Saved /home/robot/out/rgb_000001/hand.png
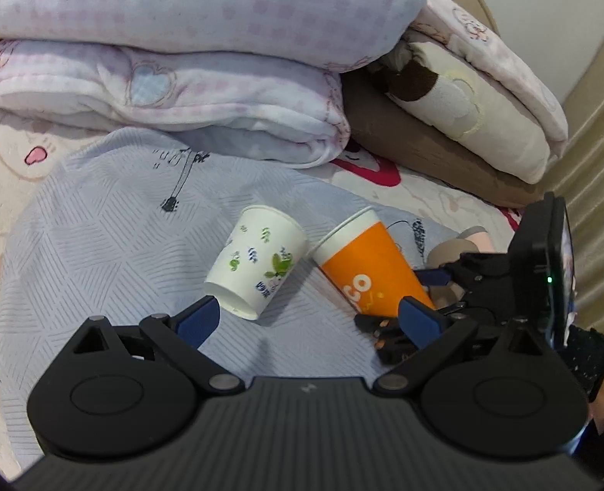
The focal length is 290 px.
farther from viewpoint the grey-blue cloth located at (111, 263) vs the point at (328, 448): The grey-blue cloth located at (111, 263)
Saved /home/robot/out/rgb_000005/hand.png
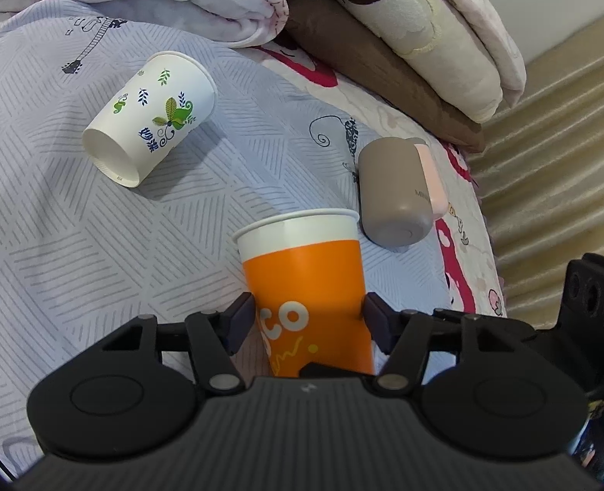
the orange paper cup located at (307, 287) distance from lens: 14.2 cm
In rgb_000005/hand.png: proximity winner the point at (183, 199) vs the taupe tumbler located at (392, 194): The point at (183, 199)
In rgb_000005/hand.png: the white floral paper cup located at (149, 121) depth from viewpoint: 13.6 cm
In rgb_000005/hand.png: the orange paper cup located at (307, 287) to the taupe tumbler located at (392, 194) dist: 16.1 cm
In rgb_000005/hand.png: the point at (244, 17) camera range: 24.8 cm
